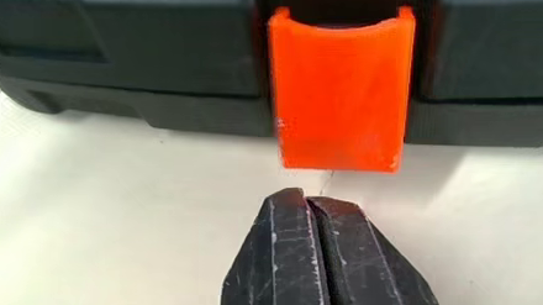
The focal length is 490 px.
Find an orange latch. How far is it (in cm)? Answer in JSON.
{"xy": [339, 79], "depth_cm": 9.3}
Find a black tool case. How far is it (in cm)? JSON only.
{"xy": [131, 8], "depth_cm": 9.7}
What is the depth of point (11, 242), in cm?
14.3
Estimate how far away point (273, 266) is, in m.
0.07
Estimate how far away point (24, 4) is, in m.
0.11
